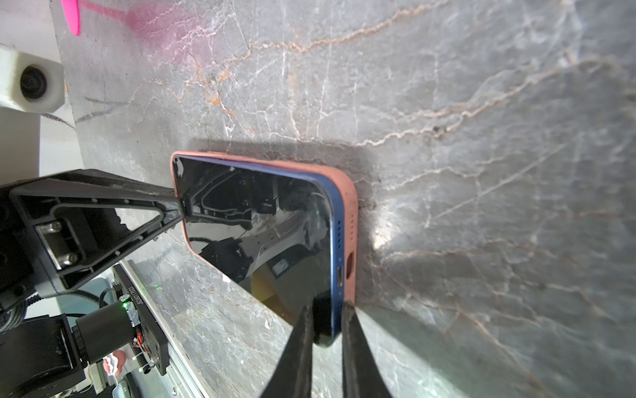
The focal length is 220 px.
Prompt: sideways offset the case at x=349, y=206 vs gripper
Answer in cm. Reply in plain English.
Response: The arm's lateral step to align the jaws with the case at x=349, y=206 is 1.0 centimeters to the right.

Prompt: Approach-axis distance from fingertips to the case at x=349, y=206, please. Answer in cm. Reply in plain English.
Response: Measured along the approach axis, the fingertips are short of the case at x=349, y=206 by 1.4 centimeters.

